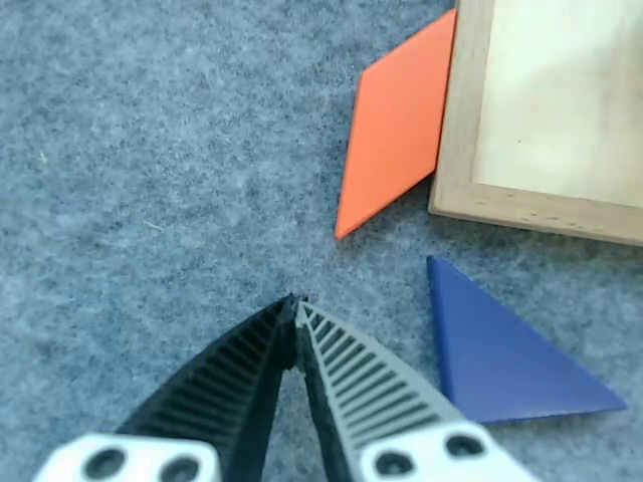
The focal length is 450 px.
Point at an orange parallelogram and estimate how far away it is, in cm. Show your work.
Pixel: (396, 128)
Opposite edges: (353, 117), (441, 130)
Apparent size = √((441 − 353)² + (130 − 117)²) = 89 px
True size ≈ 2.4 cm
Depth = focal length × true size / apparent size = 450 × 2.4 / 89 = 12.1 cm
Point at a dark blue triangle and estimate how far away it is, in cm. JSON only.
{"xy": [503, 372], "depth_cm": 12.0}
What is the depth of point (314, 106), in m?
0.136
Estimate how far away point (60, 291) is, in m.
0.133
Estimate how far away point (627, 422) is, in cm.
12.6
